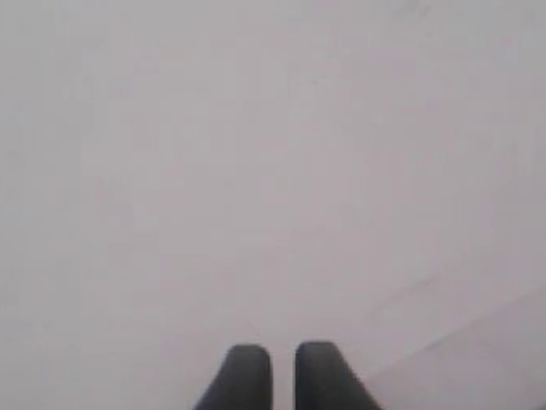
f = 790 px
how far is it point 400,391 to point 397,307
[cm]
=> roughly 2.1 centimeters
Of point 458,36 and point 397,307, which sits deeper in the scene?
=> point 458,36
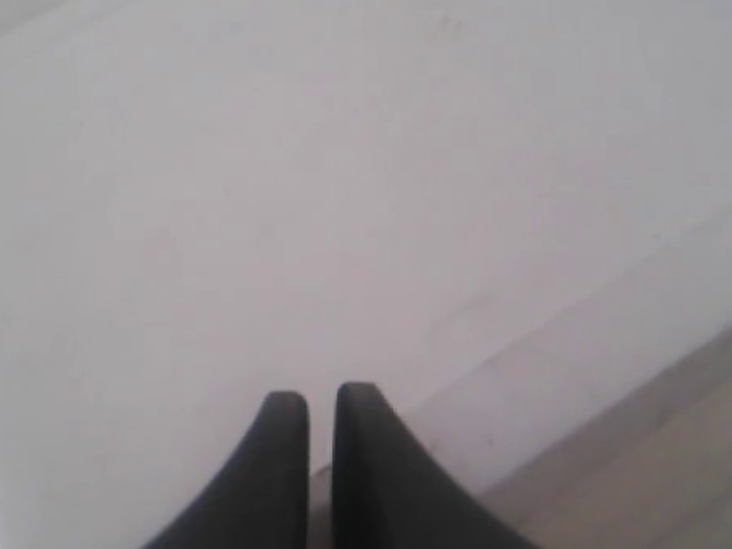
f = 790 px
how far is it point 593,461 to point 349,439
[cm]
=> roughly 5.6 centimeters
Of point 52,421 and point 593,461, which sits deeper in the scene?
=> point 52,421
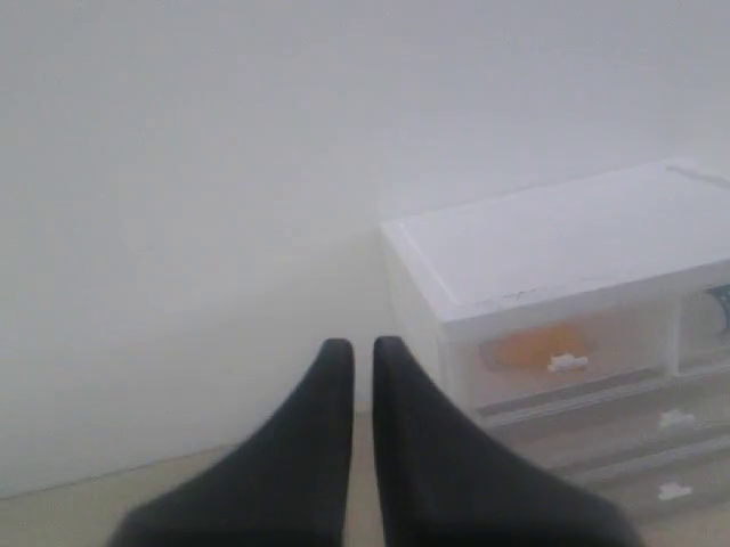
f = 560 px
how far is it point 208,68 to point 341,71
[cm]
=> roughly 12.7 centimeters
